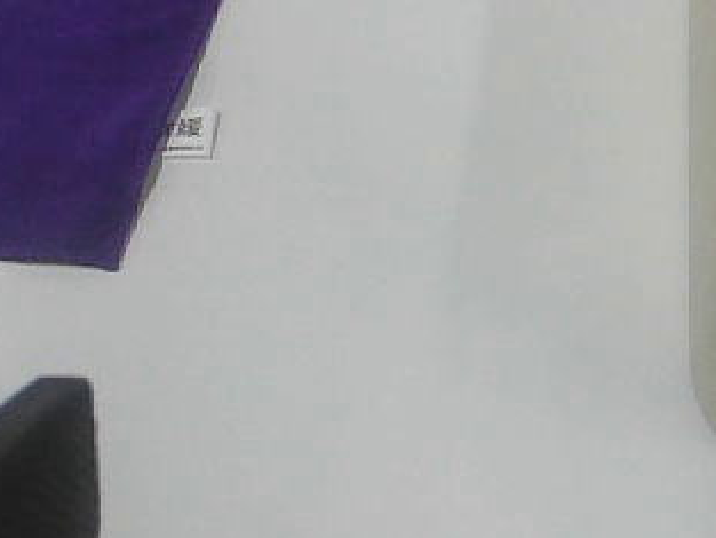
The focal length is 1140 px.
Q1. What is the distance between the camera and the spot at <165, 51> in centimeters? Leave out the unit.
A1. 50.3

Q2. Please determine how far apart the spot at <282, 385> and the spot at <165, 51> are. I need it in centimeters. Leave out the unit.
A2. 17.5

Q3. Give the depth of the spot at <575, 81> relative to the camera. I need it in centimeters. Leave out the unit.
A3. 48.9

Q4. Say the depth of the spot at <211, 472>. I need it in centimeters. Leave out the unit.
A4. 39.3

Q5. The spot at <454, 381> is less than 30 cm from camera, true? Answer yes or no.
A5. no

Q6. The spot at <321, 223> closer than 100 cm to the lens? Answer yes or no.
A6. yes

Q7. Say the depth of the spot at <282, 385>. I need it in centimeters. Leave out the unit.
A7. 41.0

